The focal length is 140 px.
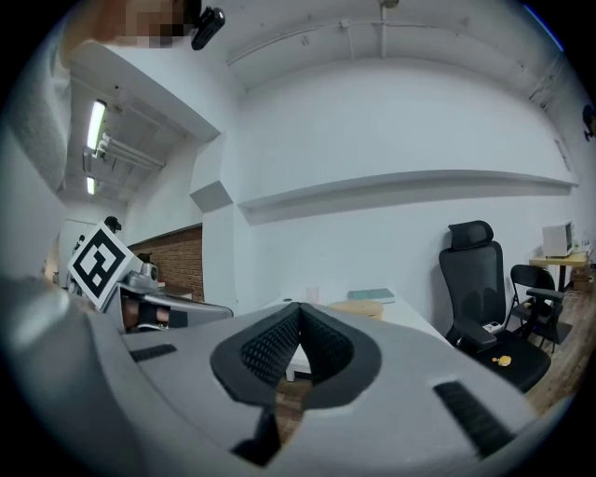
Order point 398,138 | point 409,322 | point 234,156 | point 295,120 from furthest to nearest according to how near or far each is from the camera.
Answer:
1. point 234,156
2. point 295,120
3. point 398,138
4. point 409,322

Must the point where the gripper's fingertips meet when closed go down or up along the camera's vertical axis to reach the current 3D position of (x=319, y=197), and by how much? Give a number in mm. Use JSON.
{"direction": "up", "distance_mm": 334}

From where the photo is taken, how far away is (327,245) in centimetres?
96.7

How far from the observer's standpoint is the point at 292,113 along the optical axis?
1.026 m

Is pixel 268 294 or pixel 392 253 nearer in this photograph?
pixel 392 253

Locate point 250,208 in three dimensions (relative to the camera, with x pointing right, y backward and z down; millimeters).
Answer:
(-423, -1179, -229)

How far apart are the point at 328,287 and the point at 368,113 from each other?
1349 millimetres

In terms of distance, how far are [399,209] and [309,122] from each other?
95.3cm

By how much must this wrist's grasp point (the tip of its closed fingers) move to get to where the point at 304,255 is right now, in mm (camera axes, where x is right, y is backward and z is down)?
(55, -903, 102)

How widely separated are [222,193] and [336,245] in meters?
0.959

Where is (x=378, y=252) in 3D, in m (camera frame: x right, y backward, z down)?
(0.529, -0.849, 0.123)

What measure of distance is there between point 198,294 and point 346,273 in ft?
5.529

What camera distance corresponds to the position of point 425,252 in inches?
29.22

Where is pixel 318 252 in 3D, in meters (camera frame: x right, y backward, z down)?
(0.139, -0.982, 0.132)

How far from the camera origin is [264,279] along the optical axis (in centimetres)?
109.3

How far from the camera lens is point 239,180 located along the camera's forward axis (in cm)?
110.2

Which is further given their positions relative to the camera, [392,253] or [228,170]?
[228,170]

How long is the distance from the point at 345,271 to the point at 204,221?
1286 mm

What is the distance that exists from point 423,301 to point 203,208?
6.291 ft

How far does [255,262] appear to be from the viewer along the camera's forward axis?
3.741 ft

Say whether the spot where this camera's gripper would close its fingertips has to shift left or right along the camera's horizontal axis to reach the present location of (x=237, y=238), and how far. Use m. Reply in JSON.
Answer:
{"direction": "left", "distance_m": 0.473}

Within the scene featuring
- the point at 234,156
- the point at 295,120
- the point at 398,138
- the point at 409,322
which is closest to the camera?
the point at 409,322

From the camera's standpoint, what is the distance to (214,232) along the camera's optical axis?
1.097 meters

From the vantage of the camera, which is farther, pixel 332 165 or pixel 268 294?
pixel 268 294

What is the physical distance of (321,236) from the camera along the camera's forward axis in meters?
0.988

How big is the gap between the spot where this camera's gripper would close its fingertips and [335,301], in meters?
0.856

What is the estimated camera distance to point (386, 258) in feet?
2.718
